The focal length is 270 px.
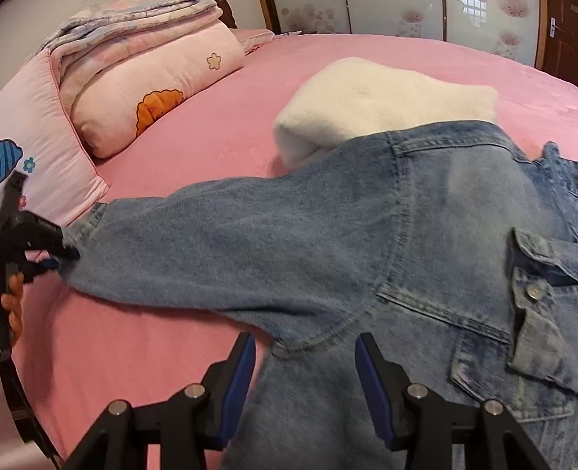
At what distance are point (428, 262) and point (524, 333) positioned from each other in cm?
9.8

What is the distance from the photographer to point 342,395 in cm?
14.2

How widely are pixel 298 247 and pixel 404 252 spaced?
84mm

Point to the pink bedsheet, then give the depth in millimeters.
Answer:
[225, 151], 392 millimeters

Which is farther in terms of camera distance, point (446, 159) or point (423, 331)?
point (446, 159)

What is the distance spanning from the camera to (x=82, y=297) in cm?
26.4

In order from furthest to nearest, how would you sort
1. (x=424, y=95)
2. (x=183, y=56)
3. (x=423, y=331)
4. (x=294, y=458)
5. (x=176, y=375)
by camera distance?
(x=183, y=56), (x=424, y=95), (x=176, y=375), (x=423, y=331), (x=294, y=458)

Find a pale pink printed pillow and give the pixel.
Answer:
(18, 160)

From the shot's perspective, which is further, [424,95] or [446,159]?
[424,95]

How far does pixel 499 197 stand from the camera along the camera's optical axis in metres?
0.19

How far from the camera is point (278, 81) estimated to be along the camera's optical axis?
617mm

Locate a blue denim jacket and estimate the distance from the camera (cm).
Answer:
(414, 248), 19.2 cm

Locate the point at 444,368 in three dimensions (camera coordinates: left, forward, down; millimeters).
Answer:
(-101, 138, 84)

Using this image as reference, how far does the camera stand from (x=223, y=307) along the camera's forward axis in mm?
195

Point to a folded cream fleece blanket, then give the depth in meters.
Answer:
(383,98), 0.292 meters

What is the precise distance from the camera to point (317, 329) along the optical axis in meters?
0.17

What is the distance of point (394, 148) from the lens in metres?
0.23

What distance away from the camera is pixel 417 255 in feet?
0.62

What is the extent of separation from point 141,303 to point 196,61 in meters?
0.74

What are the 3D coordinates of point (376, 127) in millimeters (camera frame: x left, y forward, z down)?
(-90, 258, -115)

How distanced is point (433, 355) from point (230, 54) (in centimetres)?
97.0
